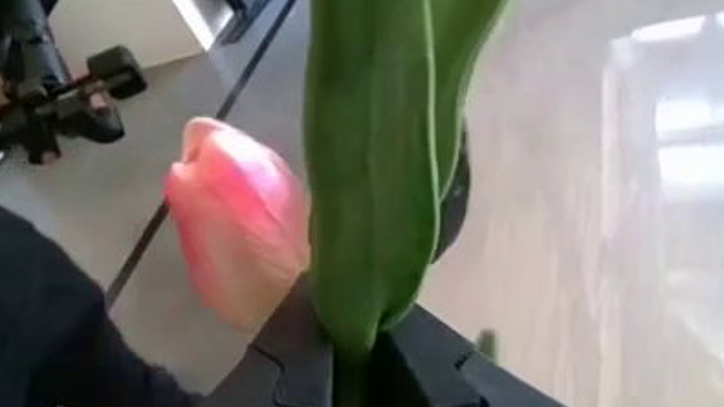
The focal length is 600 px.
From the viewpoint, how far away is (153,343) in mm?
1856

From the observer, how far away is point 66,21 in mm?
3272

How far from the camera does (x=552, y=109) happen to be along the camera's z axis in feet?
1.963

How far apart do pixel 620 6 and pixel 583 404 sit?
462mm

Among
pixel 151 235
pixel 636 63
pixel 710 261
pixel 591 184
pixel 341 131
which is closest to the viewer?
pixel 341 131

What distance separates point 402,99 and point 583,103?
55.1 centimetres

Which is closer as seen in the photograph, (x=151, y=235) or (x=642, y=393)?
(x=642, y=393)

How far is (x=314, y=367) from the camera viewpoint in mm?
70

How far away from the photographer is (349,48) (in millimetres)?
77

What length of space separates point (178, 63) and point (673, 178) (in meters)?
3.327

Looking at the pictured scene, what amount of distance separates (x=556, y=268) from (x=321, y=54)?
427 mm

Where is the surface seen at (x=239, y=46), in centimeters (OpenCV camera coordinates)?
(-68.5, -86.9, 324.2)

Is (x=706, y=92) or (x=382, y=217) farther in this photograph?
(x=706, y=92)

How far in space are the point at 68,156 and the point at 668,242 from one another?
3250mm

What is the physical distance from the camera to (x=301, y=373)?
68mm

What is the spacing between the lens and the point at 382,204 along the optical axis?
0.082 meters

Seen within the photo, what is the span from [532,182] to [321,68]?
0.487 meters

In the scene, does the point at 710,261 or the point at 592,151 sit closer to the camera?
the point at 710,261

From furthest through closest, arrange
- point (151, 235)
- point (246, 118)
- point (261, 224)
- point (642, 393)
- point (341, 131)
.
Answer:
point (246, 118)
point (151, 235)
point (642, 393)
point (261, 224)
point (341, 131)

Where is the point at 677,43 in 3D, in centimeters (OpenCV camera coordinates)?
(29.7, -15.3, 59.5)

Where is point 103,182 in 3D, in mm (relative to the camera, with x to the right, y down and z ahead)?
(-1246, -102, 2756)

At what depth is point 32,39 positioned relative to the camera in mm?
532

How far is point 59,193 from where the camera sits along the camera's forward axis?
2874 mm
